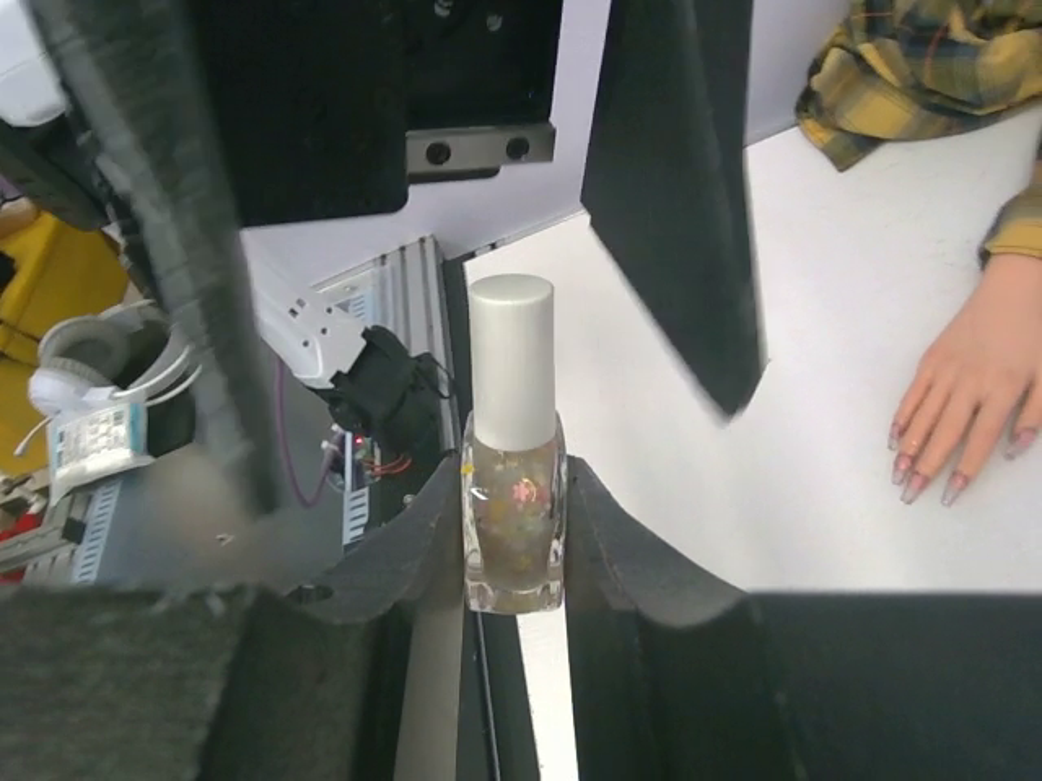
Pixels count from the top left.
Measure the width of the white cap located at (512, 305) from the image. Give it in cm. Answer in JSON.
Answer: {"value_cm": 1.4}
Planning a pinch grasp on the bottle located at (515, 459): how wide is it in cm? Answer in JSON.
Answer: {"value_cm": 1.9}
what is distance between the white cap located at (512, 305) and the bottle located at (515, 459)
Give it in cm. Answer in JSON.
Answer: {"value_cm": 2.9}
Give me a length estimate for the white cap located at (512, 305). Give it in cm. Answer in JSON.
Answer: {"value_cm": 3.2}
